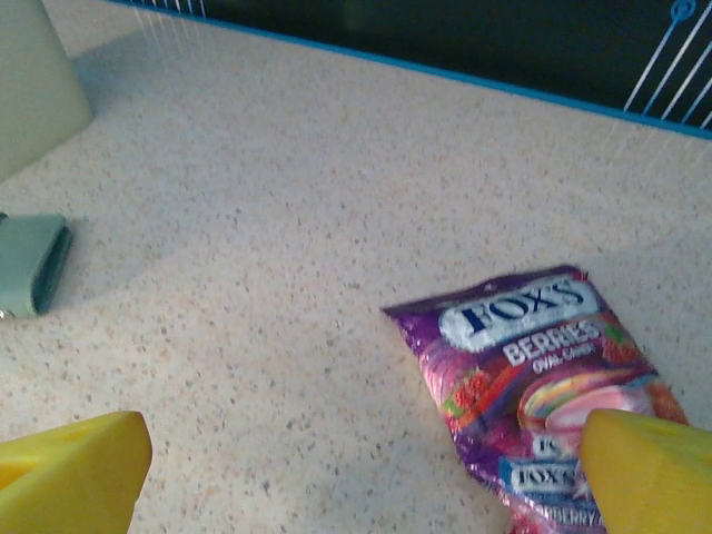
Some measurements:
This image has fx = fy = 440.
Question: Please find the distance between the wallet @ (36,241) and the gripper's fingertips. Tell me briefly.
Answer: The gap is 279 mm.

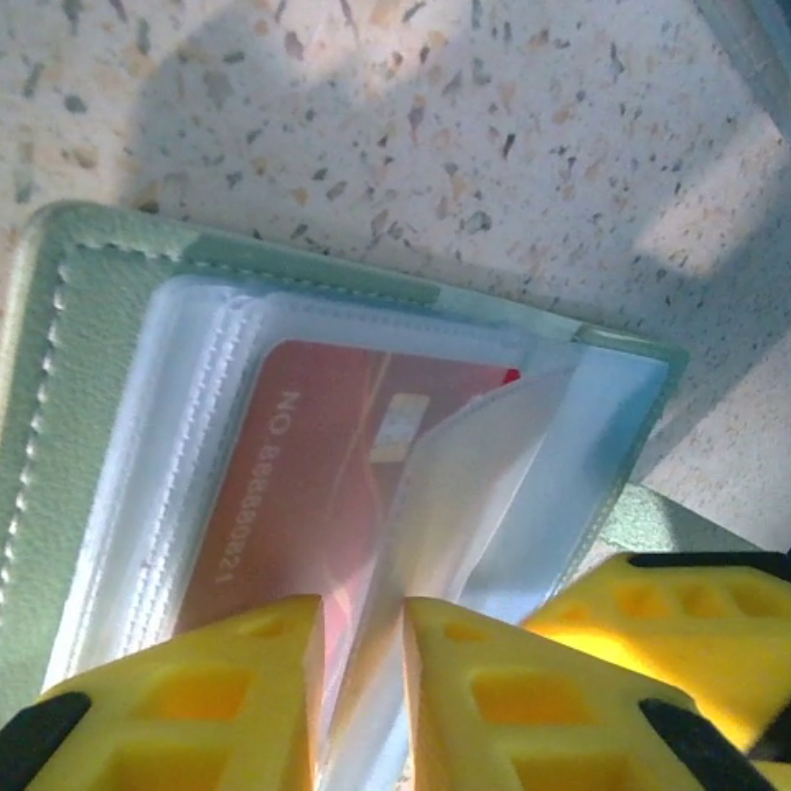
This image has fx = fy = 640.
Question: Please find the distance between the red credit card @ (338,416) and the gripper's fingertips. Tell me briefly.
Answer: The gap is 34 mm.

